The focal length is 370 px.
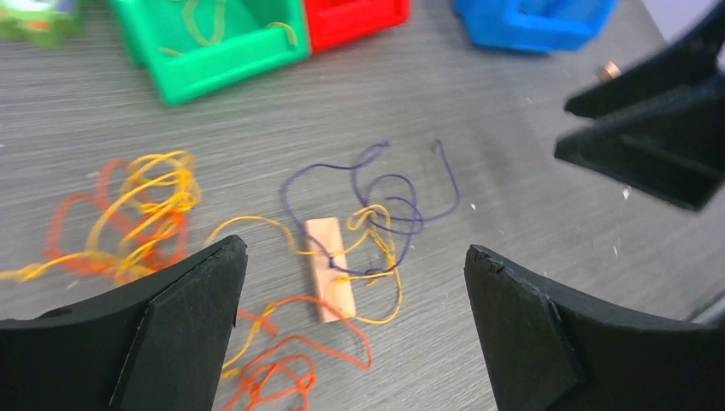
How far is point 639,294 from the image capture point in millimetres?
394

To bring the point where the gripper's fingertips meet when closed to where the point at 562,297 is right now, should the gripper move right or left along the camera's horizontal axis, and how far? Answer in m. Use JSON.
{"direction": "right", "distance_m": 0.051}

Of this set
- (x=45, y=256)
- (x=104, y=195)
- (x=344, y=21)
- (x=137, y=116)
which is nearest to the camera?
(x=45, y=256)

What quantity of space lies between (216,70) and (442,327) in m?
0.26

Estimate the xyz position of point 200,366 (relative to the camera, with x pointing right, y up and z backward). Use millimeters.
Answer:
(-48, -47, -108)

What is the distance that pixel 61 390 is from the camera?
60mm

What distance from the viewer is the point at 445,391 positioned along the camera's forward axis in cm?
28.4

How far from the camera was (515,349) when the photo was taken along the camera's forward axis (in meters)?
0.10

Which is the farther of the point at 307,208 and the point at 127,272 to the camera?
the point at 307,208

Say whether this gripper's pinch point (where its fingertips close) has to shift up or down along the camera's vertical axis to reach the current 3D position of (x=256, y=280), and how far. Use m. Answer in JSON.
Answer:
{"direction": "down", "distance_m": 0.034}

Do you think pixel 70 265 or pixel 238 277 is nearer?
pixel 238 277

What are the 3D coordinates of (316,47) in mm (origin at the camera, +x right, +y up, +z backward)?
(-38, 133, -308)

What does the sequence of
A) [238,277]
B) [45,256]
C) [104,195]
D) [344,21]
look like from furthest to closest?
1. [344,21]
2. [104,195]
3. [45,256]
4. [238,277]

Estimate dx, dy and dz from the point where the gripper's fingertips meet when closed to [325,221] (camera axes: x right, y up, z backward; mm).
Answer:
(-25, 7, -130)

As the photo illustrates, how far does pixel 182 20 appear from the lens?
0.30 metres

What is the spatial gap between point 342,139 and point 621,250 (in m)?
0.34

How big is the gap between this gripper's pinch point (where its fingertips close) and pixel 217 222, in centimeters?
15.4

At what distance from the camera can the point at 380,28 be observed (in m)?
0.35

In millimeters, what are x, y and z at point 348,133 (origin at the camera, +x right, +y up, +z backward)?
(-12, 65, -329)

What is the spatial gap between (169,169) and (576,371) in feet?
0.89

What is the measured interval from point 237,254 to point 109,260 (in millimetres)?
150

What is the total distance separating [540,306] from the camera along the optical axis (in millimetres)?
88

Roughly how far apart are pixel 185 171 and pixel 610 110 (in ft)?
1.06

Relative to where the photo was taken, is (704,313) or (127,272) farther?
(704,313)

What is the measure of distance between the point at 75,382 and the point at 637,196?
54.6cm

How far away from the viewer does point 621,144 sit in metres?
0.21

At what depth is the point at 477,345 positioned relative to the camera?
1.006ft
